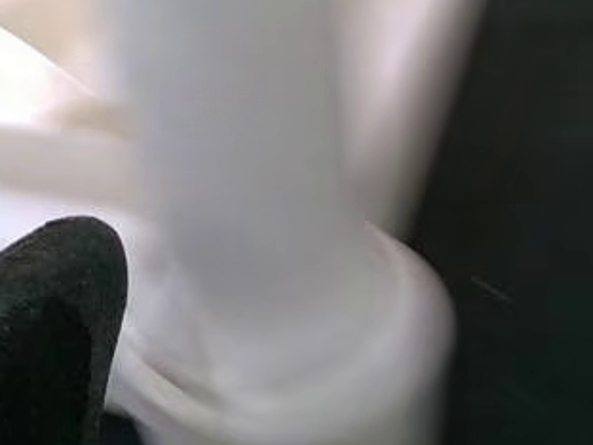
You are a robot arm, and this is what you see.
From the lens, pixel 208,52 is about 107 millimeters away.
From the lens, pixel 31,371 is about 74 millimeters away.
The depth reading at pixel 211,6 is 104 millimeters.
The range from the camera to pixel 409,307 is 144 millimeters.
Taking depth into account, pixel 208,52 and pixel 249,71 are 7 millimeters apart.
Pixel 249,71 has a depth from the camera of 109 millimeters.
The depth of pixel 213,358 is 139 millimeters.
